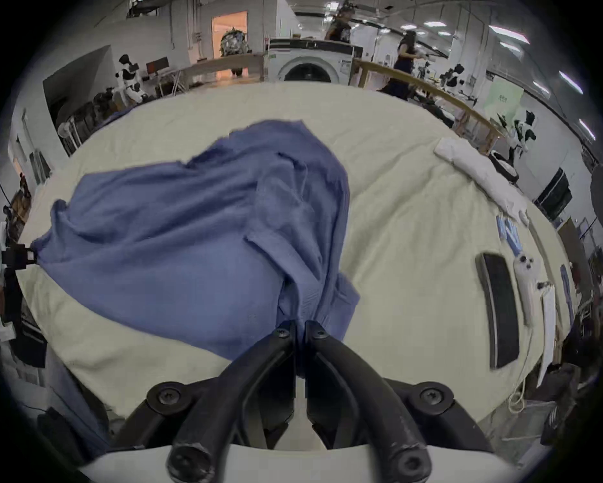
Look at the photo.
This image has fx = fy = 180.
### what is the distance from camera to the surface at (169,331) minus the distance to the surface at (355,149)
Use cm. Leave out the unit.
-17.1

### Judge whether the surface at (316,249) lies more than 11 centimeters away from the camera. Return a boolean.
true

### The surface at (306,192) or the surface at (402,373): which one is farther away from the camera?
surface at (306,192)

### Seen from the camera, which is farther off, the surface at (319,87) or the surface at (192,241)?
surface at (319,87)

